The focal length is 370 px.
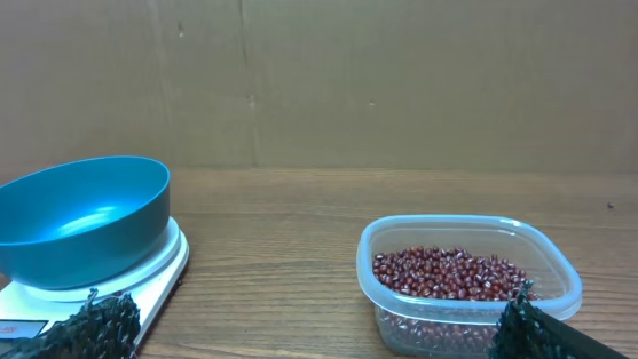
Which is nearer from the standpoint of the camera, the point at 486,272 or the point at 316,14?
the point at 486,272

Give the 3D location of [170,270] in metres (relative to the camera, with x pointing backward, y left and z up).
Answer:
(-0.362, 0.145, -0.089)

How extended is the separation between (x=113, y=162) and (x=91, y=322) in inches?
15.34

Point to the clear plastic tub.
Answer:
(469, 304)

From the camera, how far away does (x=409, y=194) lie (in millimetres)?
539

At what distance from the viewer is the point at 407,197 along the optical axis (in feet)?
1.745

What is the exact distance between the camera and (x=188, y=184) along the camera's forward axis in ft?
1.937

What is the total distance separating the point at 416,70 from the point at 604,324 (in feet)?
1.278

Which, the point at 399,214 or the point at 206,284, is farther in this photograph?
the point at 399,214

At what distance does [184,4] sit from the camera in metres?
0.544

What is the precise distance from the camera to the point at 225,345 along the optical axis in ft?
1.009

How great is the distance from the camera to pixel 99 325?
7.8 cm

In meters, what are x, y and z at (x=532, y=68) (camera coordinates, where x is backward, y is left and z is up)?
(-0.542, -0.313, 0.164)

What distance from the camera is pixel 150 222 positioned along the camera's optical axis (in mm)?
335

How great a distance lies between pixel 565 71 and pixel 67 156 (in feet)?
2.745

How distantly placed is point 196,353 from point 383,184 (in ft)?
1.187

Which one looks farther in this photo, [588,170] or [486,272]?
[588,170]

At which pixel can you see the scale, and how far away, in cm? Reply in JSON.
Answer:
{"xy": [154, 278], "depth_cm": 35.0}

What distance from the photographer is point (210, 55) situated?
573 millimetres
